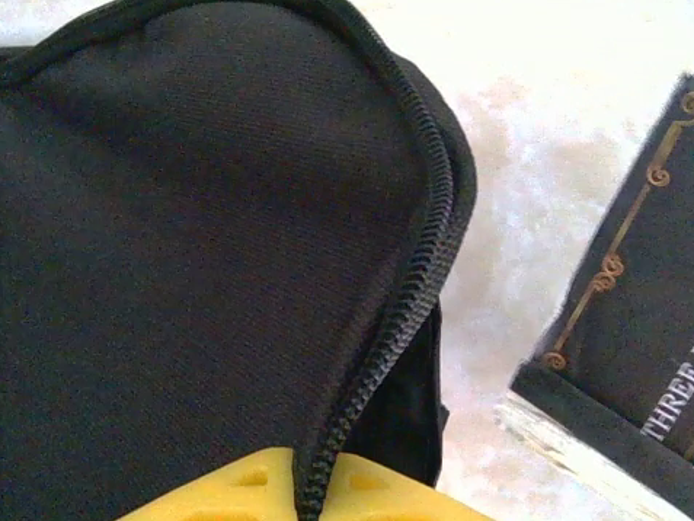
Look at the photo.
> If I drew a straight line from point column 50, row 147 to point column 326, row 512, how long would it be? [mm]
About 262 mm.
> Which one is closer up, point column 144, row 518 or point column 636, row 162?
Point column 144, row 518.
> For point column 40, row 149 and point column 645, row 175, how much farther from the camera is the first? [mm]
About 74 mm.
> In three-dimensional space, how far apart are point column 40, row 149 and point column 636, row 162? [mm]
About 262 mm.
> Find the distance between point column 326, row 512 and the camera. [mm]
About 71 mm.
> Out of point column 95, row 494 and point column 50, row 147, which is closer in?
Point column 95, row 494.
